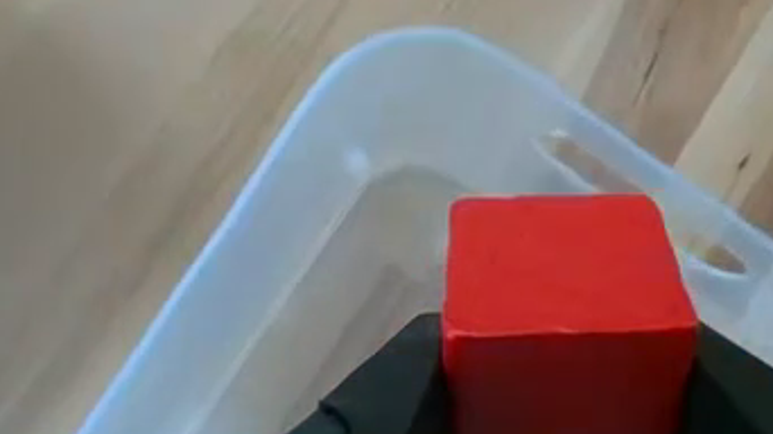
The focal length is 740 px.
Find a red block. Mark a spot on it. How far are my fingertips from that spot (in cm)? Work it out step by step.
Where the fingertips would meet: at (556, 354), depth ≈ 11.0 cm
Red block: at (563, 310), depth ≈ 8.5 cm
Ahead = object depth − fingertip depth = 8.5 − 11.0 = -2.5 cm
Right of the fingertips ≈ -0.1 cm
Down from the fingertips ≈ -0.9 cm
Straight-line distance = √(ahead² + right² + down²) = √((-2.5)² + (-0.1)² + (-0.9)²) = 2.7 cm
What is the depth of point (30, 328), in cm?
19.6
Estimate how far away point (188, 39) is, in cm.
20.8
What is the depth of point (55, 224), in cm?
19.9
